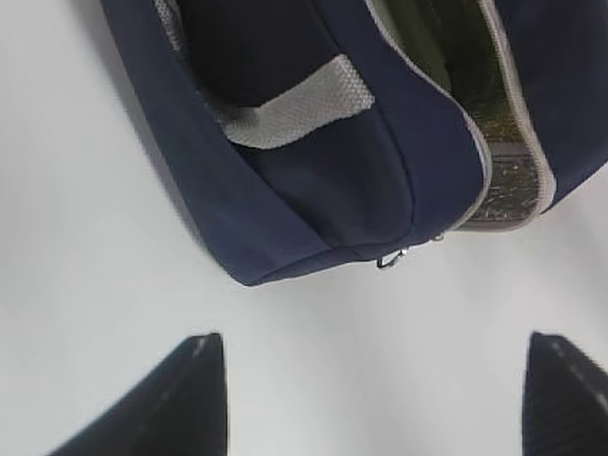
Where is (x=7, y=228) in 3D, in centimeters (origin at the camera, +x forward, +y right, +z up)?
(39.1, -15.7, 0.0)

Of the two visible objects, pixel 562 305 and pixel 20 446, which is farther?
pixel 562 305

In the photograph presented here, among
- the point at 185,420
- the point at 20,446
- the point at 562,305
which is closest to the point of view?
the point at 185,420

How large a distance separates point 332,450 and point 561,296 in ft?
0.698

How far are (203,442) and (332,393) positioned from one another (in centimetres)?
34.9

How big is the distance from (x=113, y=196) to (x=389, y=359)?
0.665 feet

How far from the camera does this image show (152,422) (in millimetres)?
90

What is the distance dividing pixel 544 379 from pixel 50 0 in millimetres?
392

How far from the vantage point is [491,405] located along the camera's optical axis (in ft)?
1.602

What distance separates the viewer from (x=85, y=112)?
413 millimetres

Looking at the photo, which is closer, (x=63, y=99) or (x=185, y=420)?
(x=185, y=420)

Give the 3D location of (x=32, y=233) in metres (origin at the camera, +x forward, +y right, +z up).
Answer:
(0.395, -0.146, -0.003)

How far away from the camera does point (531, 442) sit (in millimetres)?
112

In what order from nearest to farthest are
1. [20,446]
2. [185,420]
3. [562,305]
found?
[185,420] < [20,446] < [562,305]

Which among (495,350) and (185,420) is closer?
(185,420)

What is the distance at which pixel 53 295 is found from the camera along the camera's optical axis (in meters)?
0.394

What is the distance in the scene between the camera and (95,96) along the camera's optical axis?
416mm

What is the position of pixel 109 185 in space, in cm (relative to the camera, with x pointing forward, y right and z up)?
(41.3, -11.1, 2.5)

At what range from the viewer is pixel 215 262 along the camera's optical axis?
429mm

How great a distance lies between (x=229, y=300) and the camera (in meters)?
0.430

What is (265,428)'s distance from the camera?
0.428 metres

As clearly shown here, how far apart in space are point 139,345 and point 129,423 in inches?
12.89

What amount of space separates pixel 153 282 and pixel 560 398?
1.112 ft
